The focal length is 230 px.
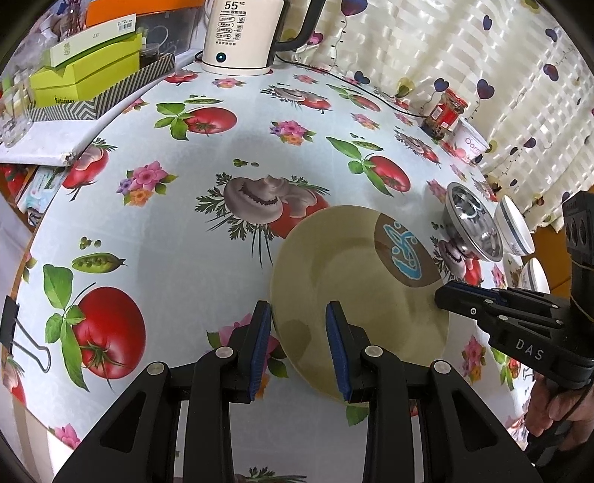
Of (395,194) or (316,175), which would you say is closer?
(316,175)

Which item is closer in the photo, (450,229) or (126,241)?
(126,241)

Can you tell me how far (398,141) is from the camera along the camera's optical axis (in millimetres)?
352

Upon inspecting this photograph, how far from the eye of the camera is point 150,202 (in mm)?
167

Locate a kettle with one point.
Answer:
(245, 35)

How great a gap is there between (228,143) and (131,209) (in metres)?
0.124

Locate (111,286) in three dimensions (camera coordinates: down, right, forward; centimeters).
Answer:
(3.1, -13.4, 12.5)

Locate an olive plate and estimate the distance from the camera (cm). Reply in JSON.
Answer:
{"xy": [354, 279], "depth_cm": 16.0}

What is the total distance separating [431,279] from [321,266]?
0.098 m

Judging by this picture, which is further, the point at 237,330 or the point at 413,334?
the point at 413,334

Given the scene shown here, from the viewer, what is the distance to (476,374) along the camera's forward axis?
16.7 cm

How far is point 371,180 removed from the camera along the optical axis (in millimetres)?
260

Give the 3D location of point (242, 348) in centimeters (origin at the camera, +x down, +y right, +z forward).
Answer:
(4.0, -2.1, 7.9)

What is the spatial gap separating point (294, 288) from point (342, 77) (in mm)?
586

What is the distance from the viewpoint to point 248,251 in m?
0.171

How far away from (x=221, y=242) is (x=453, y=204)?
25.8cm

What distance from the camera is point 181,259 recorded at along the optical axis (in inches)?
6.01

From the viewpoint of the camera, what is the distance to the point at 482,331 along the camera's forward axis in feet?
0.651

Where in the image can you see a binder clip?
(20, 336)

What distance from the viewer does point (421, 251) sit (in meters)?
0.176
